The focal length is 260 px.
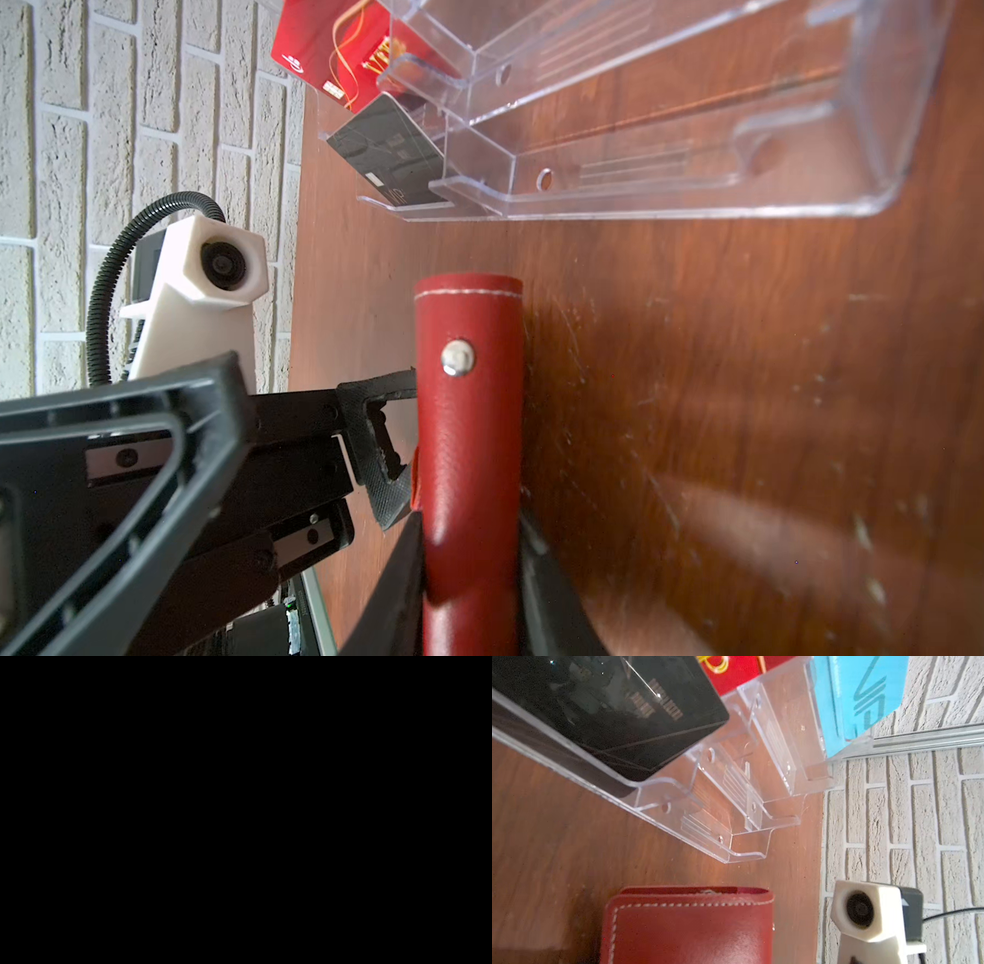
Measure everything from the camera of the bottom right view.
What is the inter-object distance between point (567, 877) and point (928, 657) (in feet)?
2.071

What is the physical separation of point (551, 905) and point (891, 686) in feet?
0.661

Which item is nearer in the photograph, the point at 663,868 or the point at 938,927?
the point at 663,868

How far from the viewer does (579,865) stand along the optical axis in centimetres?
9.1

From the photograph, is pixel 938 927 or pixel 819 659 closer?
pixel 819 659

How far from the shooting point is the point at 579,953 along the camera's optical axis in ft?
0.291

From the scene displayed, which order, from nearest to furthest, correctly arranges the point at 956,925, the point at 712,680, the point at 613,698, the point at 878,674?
the point at 613,698 < the point at 712,680 < the point at 878,674 < the point at 956,925

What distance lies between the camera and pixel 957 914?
559mm

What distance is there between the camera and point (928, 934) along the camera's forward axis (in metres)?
0.565

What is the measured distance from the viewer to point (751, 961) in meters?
0.107

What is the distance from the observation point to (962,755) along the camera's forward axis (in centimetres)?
65.5

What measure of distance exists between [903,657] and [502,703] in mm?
183

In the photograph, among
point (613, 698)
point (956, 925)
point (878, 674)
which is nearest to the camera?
point (613, 698)

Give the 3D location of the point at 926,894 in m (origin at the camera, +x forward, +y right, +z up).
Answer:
(0.590, 0.406, -0.174)

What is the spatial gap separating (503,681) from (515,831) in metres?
0.039

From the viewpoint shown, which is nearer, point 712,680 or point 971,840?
point 712,680

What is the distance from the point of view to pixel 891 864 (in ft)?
2.078

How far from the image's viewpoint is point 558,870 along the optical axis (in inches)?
3.30

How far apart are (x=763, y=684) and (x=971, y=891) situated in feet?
2.223

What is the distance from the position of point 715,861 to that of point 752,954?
0.081 m

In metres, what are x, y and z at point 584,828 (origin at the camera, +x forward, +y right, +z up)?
(0.093, -0.058, -0.007)

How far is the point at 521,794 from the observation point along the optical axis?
0.246 ft

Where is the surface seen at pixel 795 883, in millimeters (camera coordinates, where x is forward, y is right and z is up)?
(404, 87, -108)
